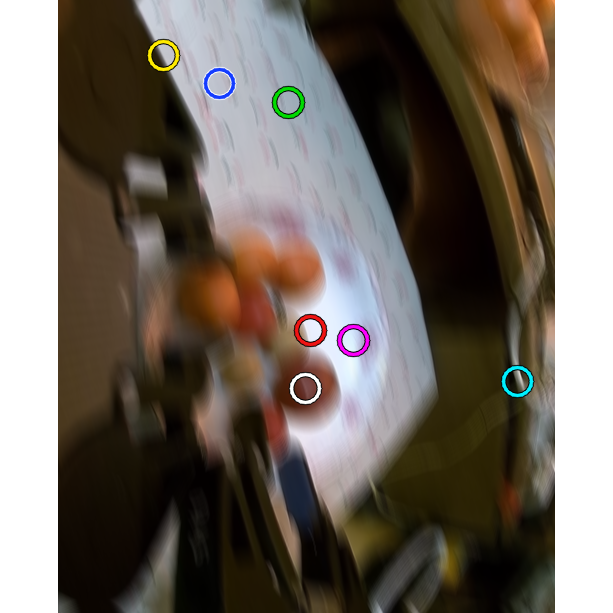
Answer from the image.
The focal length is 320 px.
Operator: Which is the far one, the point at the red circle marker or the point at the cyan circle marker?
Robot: point at the cyan circle marker
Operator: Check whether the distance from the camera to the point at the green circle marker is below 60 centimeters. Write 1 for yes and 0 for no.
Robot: 1
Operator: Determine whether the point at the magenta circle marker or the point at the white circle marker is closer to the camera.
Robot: point at the white circle marker
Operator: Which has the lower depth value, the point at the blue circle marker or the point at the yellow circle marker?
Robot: point at the yellow circle marker
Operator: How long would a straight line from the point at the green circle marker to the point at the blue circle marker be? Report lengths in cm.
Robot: 6.5
